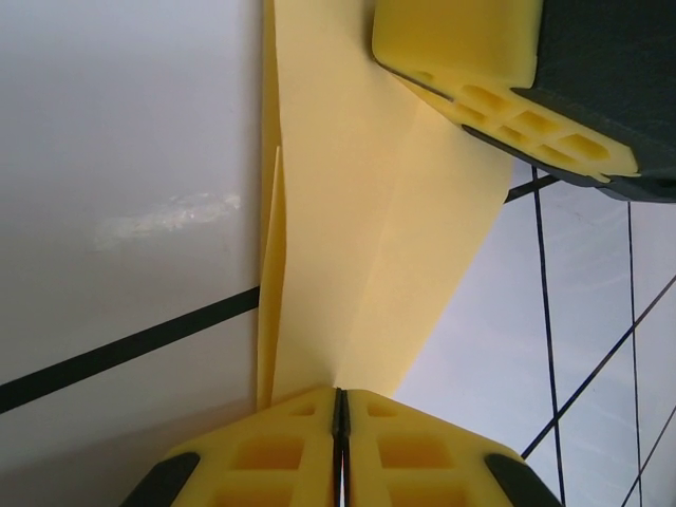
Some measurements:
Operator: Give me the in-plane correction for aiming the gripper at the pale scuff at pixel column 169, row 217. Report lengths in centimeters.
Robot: 3.1 cm left; 4.6 cm up
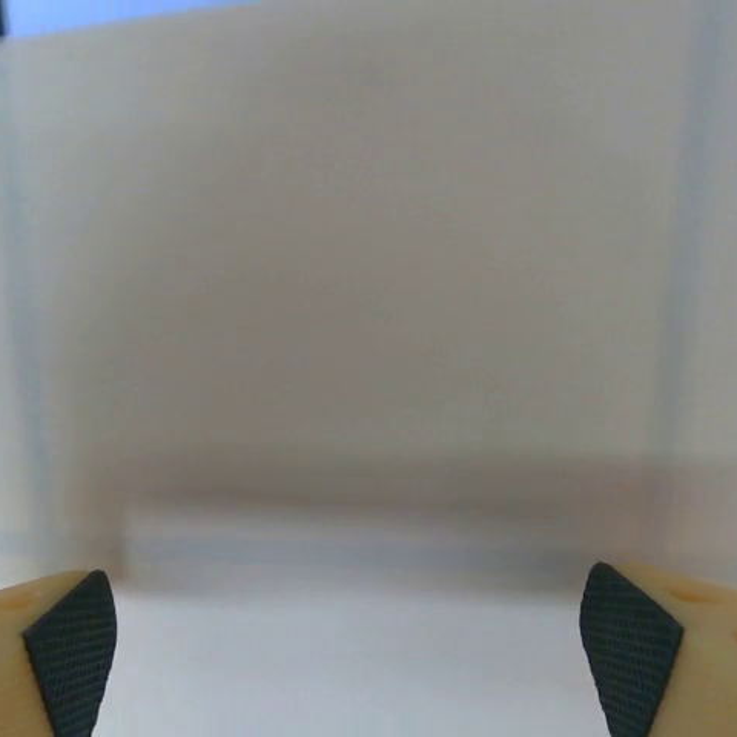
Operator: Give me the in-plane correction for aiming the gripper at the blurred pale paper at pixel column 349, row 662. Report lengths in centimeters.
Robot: 0.1 cm right; 2.0 cm down
